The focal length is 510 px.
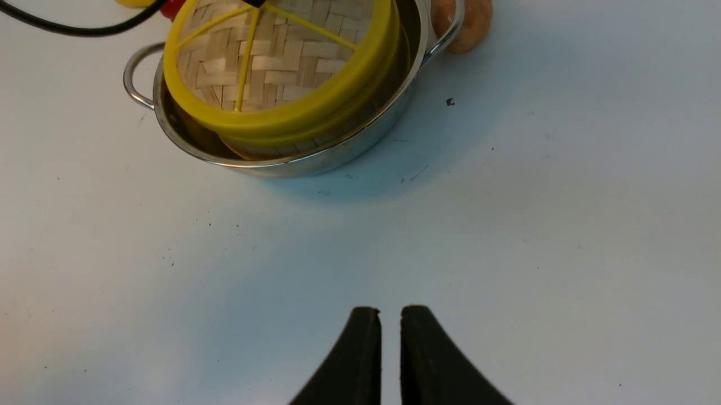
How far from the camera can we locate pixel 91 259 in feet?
1.65

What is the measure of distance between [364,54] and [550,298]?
9.49 inches

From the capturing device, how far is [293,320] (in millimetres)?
424

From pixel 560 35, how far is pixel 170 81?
14.38 inches

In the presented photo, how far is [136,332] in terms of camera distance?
17.91 inches

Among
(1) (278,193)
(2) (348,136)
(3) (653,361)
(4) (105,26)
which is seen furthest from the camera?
(4) (105,26)

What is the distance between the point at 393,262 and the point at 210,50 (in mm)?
251

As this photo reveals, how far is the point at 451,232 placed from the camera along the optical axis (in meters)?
0.42

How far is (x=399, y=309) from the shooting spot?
1.333ft

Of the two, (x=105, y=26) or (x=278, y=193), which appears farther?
(x=105, y=26)

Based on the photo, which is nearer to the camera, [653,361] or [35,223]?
[653,361]

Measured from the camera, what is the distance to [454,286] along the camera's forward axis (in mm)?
404

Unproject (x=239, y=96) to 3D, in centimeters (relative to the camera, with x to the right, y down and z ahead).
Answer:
(-11.2, -9.8, 43.4)

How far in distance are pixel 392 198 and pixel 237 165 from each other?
135 mm

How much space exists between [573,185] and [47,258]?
0.51m

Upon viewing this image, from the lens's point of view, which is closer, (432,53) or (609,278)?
(609,278)

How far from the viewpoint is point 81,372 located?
451mm

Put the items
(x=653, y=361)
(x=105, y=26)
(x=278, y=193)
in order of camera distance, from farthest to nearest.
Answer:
(x=105, y=26)
(x=278, y=193)
(x=653, y=361)

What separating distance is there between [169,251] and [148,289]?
0.04m

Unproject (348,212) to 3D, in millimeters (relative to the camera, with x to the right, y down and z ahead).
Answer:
(-20, 1, 456)

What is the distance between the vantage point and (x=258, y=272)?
0.45 metres

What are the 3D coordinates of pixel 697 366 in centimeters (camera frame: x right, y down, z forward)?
(21.7, 10.3, 34.2)

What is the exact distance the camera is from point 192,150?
1.407 ft
